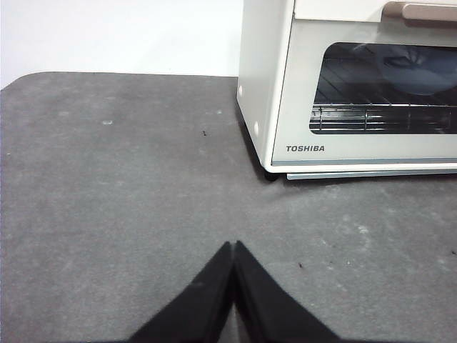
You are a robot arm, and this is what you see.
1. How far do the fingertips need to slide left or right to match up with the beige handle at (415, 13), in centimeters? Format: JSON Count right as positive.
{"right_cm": 13.5}
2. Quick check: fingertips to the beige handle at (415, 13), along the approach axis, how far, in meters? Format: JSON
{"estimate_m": 0.165}
